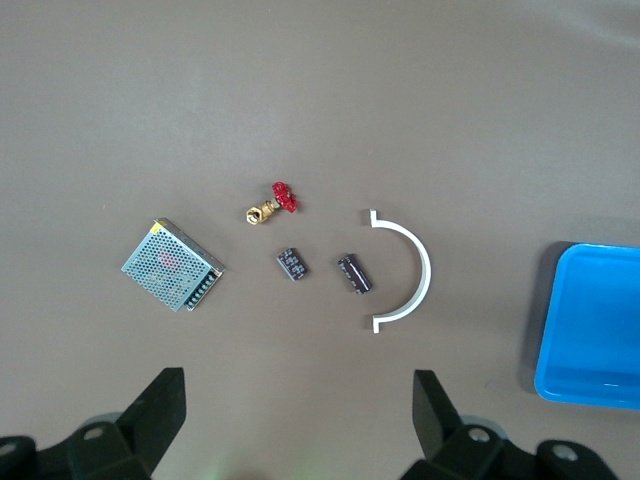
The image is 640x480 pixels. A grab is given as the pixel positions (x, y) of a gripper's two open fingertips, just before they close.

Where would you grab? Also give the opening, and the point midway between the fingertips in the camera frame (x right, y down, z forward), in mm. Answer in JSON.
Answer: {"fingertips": [[342, 280], [366, 264]], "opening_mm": 46, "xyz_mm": [51, 46, 626]}

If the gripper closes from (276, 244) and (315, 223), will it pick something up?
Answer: No

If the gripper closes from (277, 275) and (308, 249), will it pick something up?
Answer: Yes

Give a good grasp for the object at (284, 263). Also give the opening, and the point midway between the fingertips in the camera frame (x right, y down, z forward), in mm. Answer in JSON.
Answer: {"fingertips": [[281, 271], [305, 253]], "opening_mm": 49, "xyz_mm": [-48, 30, 627]}

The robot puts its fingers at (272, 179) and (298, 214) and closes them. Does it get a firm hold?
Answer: Yes

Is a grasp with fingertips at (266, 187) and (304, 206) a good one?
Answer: Yes

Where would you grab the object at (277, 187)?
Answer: [[275, 203], [296, 190]]

